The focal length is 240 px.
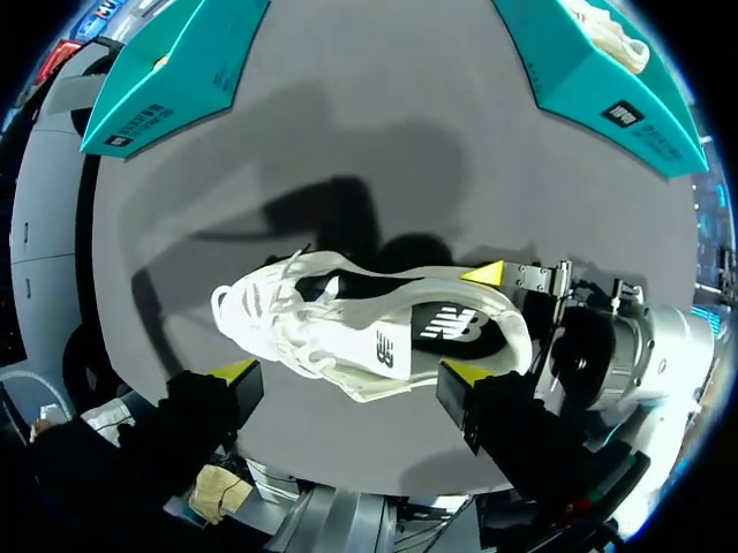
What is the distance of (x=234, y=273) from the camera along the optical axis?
0.280 metres

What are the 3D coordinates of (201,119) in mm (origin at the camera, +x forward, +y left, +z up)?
(260, 248, 244)

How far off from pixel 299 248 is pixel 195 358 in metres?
0.273

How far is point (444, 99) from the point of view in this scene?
0.207 meters

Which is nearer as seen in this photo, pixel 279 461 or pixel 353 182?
pixel 353 182

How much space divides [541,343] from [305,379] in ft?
0.969

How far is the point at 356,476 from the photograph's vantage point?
0.299 metres

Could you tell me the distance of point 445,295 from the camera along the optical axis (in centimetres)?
15.7

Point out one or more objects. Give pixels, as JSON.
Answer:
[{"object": "shoe", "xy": [369, 327]}]

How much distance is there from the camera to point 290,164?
0.248 m

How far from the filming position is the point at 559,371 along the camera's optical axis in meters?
0.219

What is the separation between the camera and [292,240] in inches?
10.22

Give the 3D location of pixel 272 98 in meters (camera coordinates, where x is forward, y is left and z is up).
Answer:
(0.239, 0.114, 0.229)

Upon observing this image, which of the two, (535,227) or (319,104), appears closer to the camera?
(535,227)

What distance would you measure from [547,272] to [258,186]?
31.0 cm

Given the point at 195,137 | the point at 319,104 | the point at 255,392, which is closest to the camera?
the point at 255,392

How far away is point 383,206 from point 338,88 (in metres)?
0.160

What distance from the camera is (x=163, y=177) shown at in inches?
11.32
